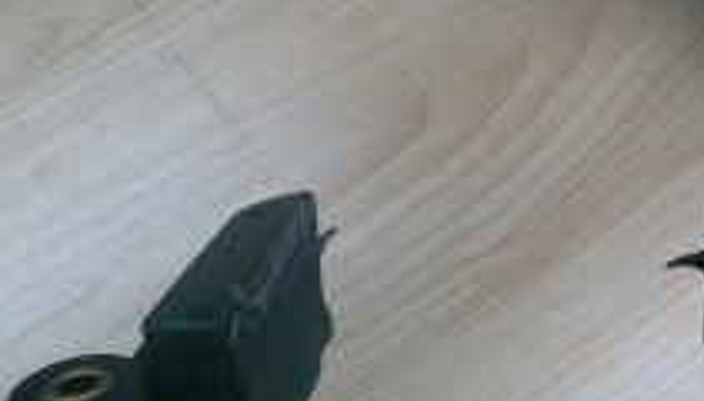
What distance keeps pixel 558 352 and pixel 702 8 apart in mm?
173

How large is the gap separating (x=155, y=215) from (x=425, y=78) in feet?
0.369

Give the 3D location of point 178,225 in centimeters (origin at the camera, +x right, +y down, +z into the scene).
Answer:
(-5.8, 0.9, 26.2)

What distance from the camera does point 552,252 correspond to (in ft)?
0.865

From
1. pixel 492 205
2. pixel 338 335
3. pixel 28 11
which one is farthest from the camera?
pixel 28 11

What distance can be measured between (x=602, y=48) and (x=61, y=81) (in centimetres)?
20.9

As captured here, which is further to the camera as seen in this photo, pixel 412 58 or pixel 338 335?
pixel 412 58

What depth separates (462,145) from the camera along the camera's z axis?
278 mm

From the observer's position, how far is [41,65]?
28.3 cm

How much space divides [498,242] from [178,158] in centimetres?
11.9

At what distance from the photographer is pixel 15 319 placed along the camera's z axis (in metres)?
0.248

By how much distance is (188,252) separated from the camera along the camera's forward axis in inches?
10.17

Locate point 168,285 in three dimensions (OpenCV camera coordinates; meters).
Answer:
(-0.060, 0.029, 0.254)

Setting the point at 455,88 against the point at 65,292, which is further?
the point at 455,88

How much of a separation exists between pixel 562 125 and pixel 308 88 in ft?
0.328

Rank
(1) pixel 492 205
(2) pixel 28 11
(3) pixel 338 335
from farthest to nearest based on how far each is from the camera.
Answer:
(2) pixel 28 11 > (1) pixel 492 205 > (3) pixel 338 335

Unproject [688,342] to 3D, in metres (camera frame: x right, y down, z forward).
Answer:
(0.126, 0.053, 0.252)

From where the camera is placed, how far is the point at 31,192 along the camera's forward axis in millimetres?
265

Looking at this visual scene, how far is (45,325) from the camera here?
0.248 m

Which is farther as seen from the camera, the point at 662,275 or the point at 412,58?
the point at 412,58

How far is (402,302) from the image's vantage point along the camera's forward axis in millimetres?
254

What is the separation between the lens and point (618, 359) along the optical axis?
9.81 inches

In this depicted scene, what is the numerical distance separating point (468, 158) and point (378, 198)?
3.9cm
